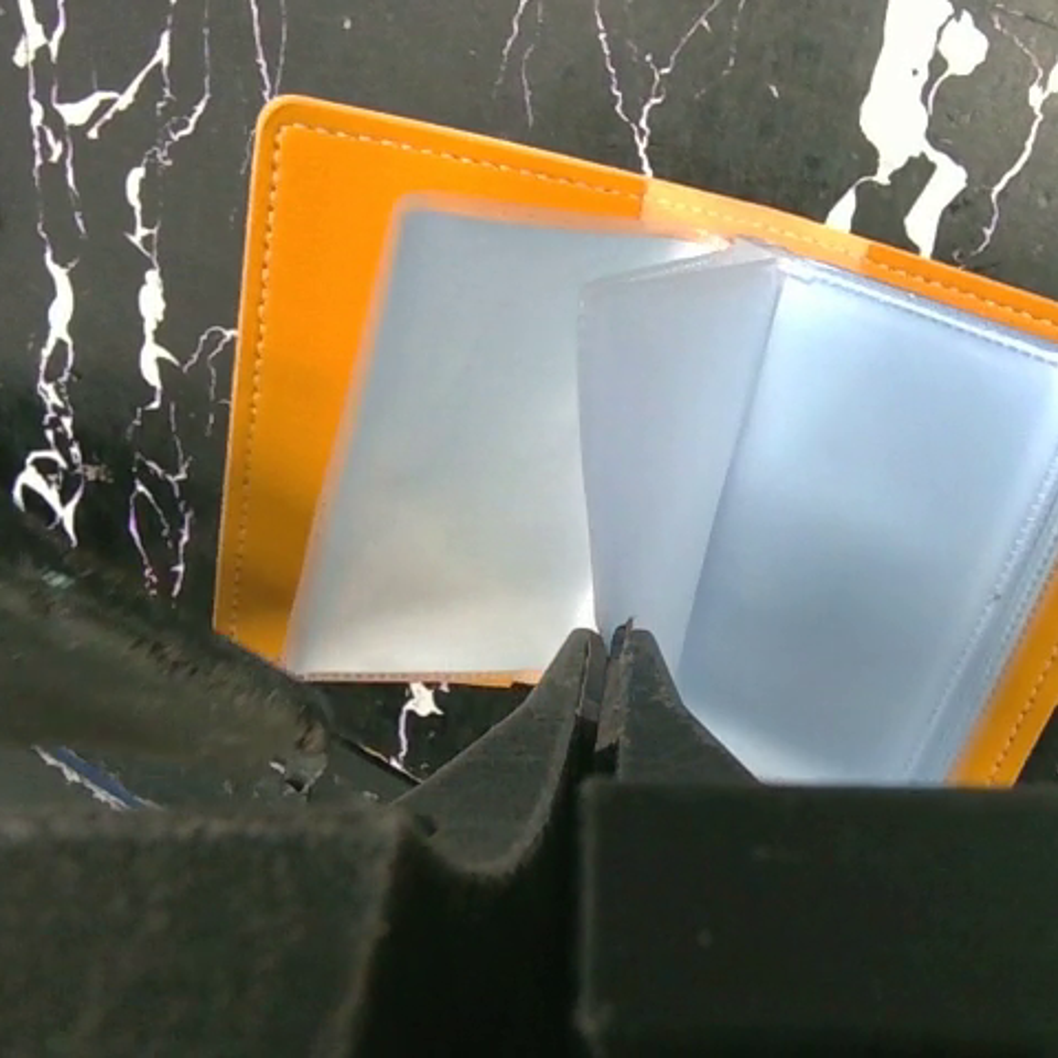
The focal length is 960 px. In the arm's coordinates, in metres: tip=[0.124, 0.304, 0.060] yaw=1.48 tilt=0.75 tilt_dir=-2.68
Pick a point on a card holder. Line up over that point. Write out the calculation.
Card holder: pixel (349, 164)
Going straight down, the gripper lands at: (678, 601)
Gap right in the picture ≈ -0.033 m
Gap up in the picture ≈ 0.072 m
Picture right, in the arm's axes = (cos(yaw), sin(yaw)) = (cos(1.48), sin(1.48)) = (0.091, 0.996)
Picture up, in the arm's axes = (-sin(yaw), cos(yaw)) = (-0.996, 0.091)
Move = gap right × picture right + gap up × picture up = -0.033 × (0.091, 0.996) + 0.072 × (-0.996, 0.091) = (-0.075, -0.026) m
New position = tip + move = (0.124, 0.304) + (-0.075, -0.026) = (0.049, 0.278) m
Length of the move = √((-0.075)² + (-0.026)²) = 0.079 m
Lined up before moving (within 0.02 m)? 0.079 ≥ 0.02, so no
